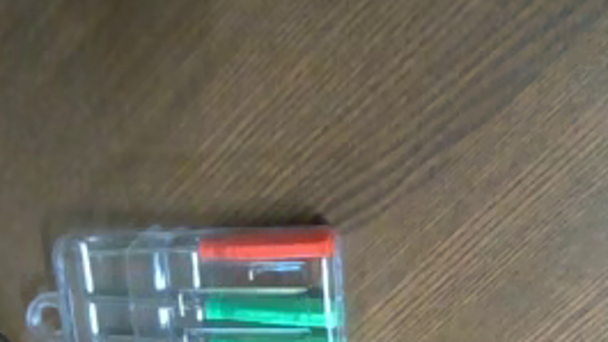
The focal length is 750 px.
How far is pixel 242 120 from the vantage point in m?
0.295

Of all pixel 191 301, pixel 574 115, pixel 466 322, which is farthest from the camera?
pixel 191 301

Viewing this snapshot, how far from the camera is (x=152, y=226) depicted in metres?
0.312

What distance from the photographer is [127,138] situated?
1.012ft

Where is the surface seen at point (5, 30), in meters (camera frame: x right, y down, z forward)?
(-0.116, -0.056, 0.314)

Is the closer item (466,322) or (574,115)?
(574,115)

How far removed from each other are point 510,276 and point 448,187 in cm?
4.2

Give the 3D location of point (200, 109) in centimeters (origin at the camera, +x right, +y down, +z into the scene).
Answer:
(-3.9, -2.4, 29.8)

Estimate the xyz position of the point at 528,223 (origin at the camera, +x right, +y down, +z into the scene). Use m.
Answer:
(0.085, 0.020, 0.272)

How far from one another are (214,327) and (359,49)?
125 mm

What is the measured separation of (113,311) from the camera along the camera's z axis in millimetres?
320

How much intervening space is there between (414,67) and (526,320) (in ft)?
0.347

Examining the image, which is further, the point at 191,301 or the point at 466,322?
the point at 191,301

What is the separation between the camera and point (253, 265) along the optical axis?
11.71 inches

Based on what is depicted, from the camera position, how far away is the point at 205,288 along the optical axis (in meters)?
0.306

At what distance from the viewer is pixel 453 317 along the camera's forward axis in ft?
0.937

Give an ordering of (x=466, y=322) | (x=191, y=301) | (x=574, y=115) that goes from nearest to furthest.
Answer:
(x=574, y=115) < (x=466, y=322) < (x=191, y=301)

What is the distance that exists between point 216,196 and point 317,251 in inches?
1.85

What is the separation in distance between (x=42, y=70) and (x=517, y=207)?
19.5cm

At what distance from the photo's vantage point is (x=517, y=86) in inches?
10.42

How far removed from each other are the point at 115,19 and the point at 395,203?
130 millimetres

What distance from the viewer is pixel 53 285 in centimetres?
32.8
